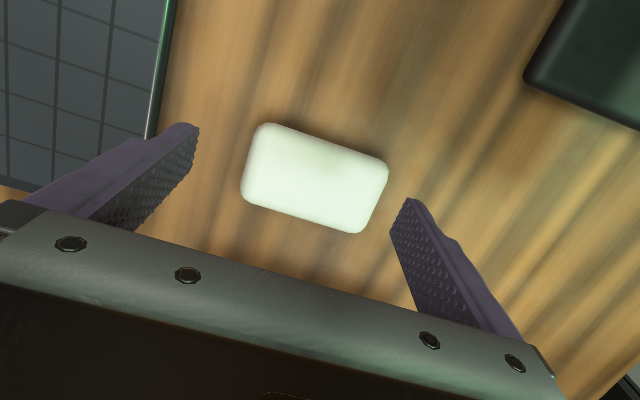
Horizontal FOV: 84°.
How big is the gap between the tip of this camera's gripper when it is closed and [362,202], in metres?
0.090

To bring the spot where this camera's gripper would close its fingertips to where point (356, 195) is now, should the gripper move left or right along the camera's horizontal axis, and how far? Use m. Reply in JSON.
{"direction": "right", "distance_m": 0.037}

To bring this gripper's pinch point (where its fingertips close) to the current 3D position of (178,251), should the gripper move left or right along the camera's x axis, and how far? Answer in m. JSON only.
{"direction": "left", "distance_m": 0.018}

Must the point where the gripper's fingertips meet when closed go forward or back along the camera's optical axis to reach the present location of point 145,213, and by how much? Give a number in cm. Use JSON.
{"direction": "back", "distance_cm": 5.4}

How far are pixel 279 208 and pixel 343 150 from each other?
65mm

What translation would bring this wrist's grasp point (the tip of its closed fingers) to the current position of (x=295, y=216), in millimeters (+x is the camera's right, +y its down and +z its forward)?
(-9, 21, 90)

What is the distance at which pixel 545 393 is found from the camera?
7.2cm

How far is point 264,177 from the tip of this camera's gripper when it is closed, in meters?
0.076

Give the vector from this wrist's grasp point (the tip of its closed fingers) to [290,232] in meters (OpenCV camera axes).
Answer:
(-0.015, 0.036, 0.118)

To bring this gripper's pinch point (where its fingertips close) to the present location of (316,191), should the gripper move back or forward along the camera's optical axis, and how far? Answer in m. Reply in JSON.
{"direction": "forward", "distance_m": 0.075}

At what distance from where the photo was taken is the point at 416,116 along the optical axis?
0.262 meters

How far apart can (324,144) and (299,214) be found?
0.187 feet

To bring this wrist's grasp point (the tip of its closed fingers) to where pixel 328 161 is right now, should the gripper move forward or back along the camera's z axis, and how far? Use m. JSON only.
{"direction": "forward", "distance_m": 0.065}

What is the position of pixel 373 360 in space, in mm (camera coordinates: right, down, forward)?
(10, 29, 63)

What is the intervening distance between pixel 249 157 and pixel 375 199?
9.8cm

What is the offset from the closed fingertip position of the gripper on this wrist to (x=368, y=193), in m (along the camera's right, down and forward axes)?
(0.046, 0.004, 0.076)

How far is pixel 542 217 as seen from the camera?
0.985 feet

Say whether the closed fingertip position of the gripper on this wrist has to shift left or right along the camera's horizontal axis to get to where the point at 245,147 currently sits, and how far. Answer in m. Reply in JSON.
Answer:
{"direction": "left", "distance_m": 0.047}

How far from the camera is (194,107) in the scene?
25.7 centimetres

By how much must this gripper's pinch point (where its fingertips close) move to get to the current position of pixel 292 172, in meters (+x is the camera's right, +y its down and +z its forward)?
(-0.010, -0.011, 0.068)
